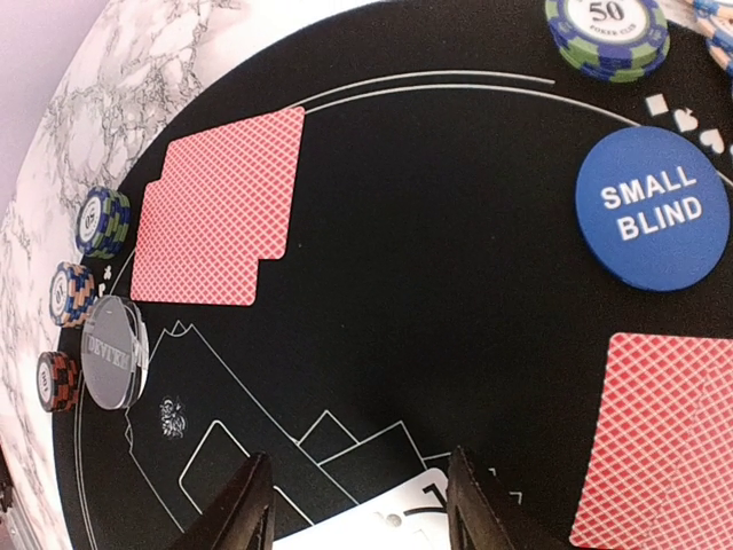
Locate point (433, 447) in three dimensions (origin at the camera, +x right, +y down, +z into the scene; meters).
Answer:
(0.023, 0.052, 0.107)

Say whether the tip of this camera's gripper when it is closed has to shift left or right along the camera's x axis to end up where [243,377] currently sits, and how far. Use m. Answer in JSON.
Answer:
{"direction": "left", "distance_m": 0.044}

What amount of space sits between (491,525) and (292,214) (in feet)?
0.386

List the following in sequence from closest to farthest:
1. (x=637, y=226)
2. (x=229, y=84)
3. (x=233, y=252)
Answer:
(x=637, y=226) → (x=233, y=252) → (x=229, y=84)

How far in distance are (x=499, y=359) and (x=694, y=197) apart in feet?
0.244

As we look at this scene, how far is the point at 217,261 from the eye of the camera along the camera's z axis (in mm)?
156

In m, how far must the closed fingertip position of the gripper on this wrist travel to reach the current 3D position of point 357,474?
0.026

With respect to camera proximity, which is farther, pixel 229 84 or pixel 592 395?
pixel 229 84

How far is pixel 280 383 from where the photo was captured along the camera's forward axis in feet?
0.439

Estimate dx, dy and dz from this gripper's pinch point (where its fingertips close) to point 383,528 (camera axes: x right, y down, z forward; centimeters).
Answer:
(0.7, 3.0, 1.5)

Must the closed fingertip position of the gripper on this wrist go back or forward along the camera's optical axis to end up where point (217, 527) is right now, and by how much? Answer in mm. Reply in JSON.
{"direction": "back", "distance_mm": 34}

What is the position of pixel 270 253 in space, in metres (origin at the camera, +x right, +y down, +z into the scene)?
(-0.032, -0.007, 0.144)

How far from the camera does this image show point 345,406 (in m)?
0.122

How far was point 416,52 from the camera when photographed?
0.132 metres

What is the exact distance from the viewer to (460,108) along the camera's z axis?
0.396 feet

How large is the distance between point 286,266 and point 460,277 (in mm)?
62

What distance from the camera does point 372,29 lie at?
5.62 inches

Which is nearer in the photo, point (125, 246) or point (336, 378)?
point (336, 378)

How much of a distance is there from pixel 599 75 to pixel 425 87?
60 mm

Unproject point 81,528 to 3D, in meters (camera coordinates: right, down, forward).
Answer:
(-0.193, 0.180, 0.189)

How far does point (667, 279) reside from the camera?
0.083 m

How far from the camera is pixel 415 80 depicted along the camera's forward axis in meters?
0.130

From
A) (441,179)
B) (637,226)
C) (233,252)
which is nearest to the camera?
(637,226)

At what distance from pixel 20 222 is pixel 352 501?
0.440 m

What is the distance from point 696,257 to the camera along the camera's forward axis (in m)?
0.080

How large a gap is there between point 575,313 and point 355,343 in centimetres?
6.7

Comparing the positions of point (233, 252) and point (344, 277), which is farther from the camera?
point (233, 252)
